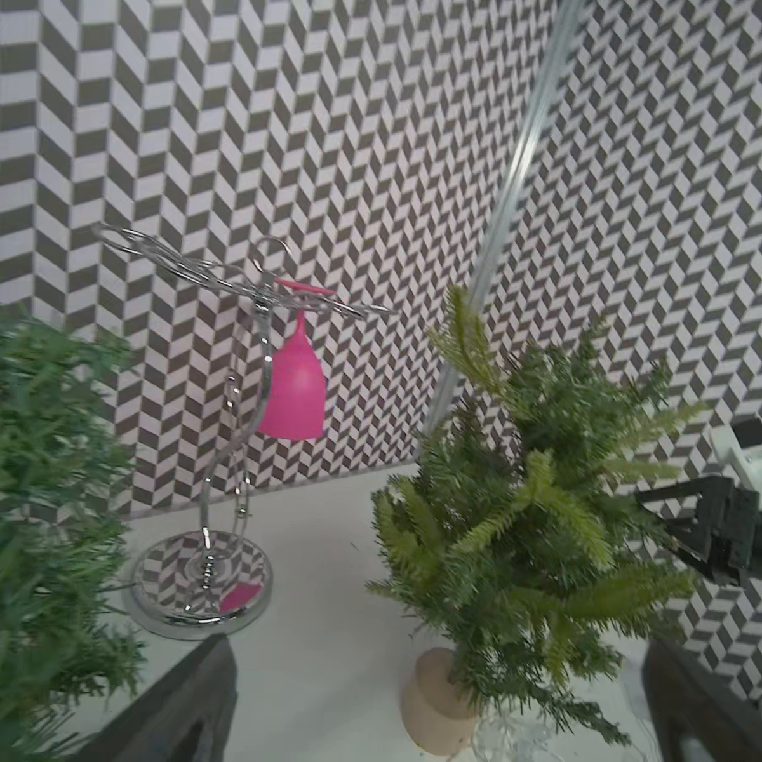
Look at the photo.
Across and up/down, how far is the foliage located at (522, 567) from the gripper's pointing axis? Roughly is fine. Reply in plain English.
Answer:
Move 0.09 m right and 0.16 m down.
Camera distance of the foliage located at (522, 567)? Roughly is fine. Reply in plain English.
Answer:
I'd estimate 0.31 m.
